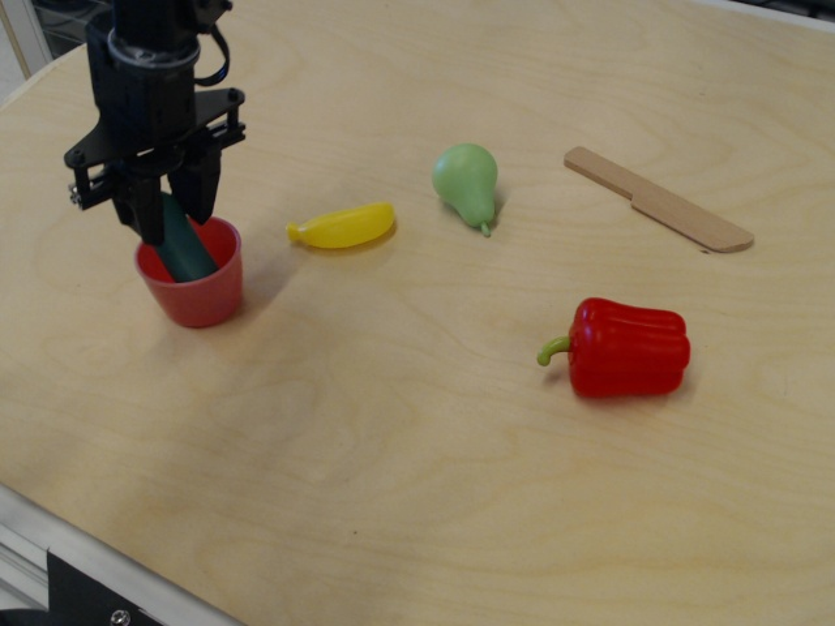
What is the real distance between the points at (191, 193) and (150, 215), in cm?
3.7
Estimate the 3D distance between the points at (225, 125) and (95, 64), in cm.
7.4
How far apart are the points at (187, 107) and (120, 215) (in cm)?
7.7
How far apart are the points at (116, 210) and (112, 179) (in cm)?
3.5
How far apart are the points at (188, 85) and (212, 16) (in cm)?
3.6
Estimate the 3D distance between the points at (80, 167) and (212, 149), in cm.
7.1
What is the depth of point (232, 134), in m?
0.43
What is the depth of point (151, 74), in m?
0.35
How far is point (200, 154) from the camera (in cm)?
41.1
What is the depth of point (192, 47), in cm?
36.2
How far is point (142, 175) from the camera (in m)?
0.39
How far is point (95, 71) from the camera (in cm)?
38.1
